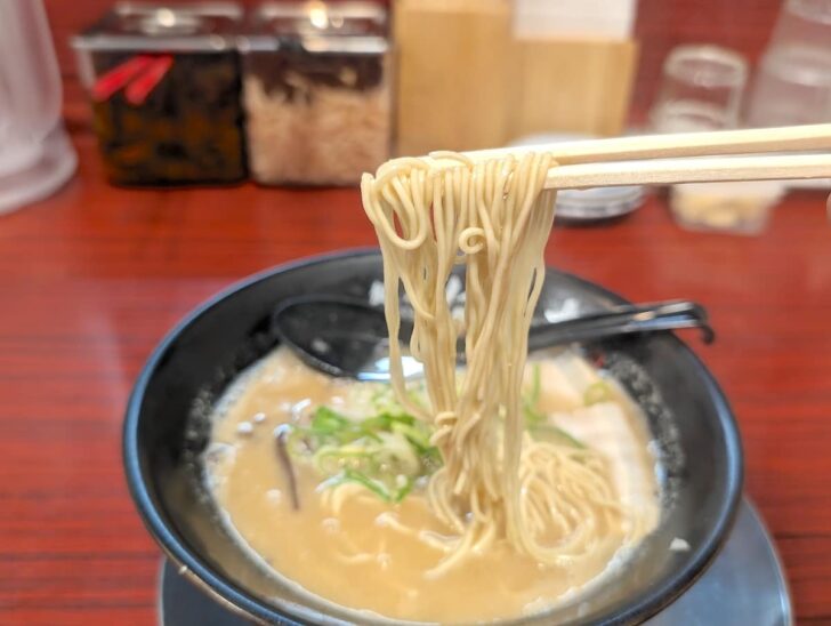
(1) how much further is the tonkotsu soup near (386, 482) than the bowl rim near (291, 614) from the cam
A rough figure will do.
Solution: about 8 centimetres
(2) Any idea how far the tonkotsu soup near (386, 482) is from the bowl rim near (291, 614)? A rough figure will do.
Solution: about 9 centimetres
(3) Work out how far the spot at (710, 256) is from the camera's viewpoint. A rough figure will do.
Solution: about 62 centimetres
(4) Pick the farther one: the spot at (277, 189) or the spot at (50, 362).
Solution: the spot at (277, 189)
